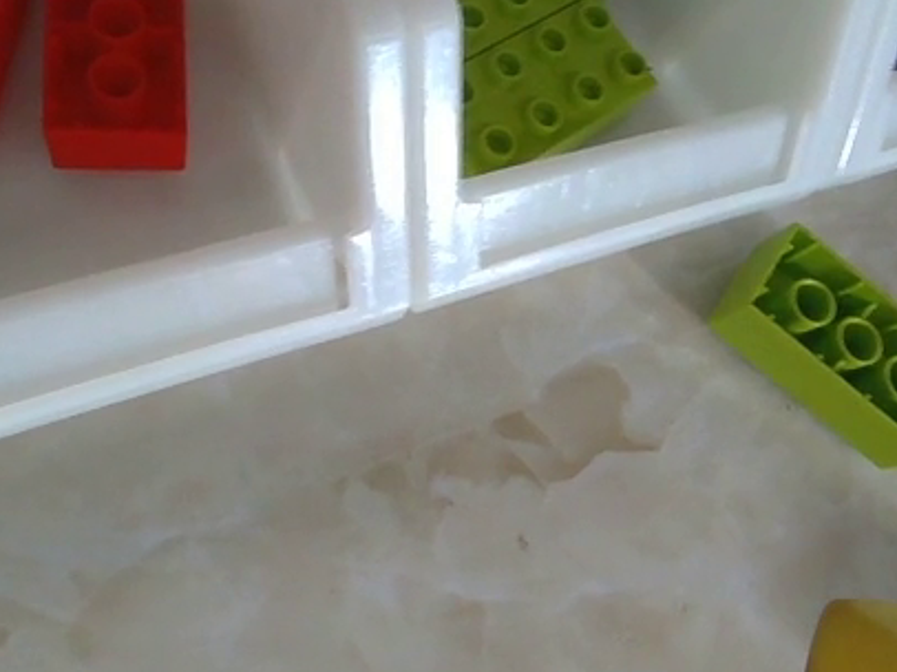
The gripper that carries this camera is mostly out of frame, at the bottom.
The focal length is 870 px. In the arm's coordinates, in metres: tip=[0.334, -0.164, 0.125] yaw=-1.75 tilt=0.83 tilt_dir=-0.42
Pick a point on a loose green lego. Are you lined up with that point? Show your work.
Loose green lego: at (842, 345)
Going straight down, the gripper lands at: (252, 635)
Gap right in the image ≈ 0.147 m
Gap up in the image ≈ 0.072 m
Image right, in the arm's axes = (cos(yaw), sin(yaw)) = (cos(-1.75), sin(-1.75)) = (-0.178, -0.984)
Image up, in the arm's axes = (-sin(yaw), cos(yaw)) = (0.984, -0.178)
Move = gap right × image right + gap up × image up = 0.147 × (-0.178, -0.984) + 0.072 × (0.984, -0.178) = (0.045, -0.157) m
Goal = tip + move = (0.334, -0.164) + (0.045, -0.157) = (0.379, -0.321) m
Length of the move = √(0.045² + (-0.157)²) = 0.163 m
Lined up (within 0.02 m)? 0.163 ≥ 0.02, so no
